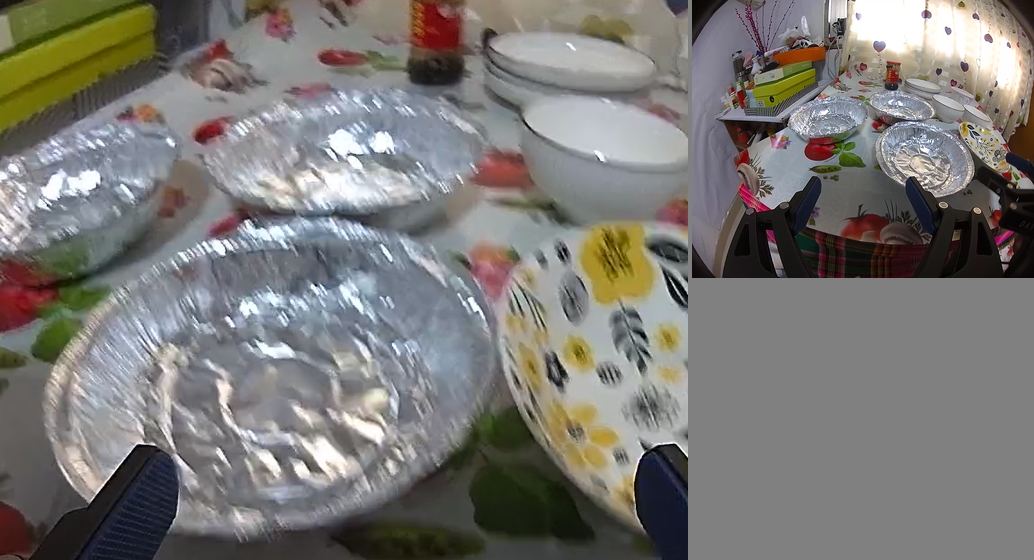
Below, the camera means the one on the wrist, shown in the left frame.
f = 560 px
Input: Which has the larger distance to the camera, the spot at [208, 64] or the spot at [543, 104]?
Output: The spot at [208, 64].
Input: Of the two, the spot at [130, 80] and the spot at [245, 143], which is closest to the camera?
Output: The spot at [245, 143].
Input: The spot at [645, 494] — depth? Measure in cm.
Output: 9.5 centimeters.
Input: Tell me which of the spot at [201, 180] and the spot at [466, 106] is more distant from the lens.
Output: The spot at [466, 106].
